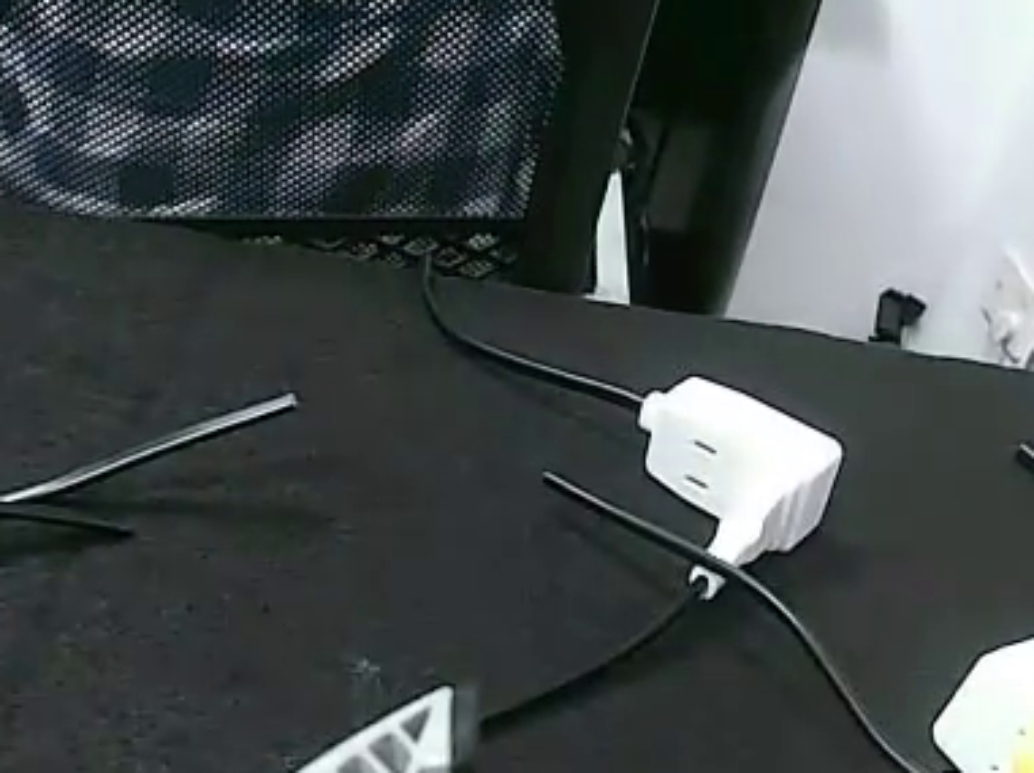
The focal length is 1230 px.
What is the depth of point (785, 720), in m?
0.28
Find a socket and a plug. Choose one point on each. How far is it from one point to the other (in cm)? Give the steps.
Socket: pixel (1013, 305), depth ≈ 150.5 cm
Plug: pixel (731, 454), depth ≈ 32.1 cm
Offset across the image ≈ 57.6 cm
Depth offset = 150.5 - 32.1 = 118.4 cm
Straight-line distance = √(offset across the image² + depth offset²) = √(57.6² + 118.4²) = 131.7 cm
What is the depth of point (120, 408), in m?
0.33
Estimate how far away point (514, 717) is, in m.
0.26
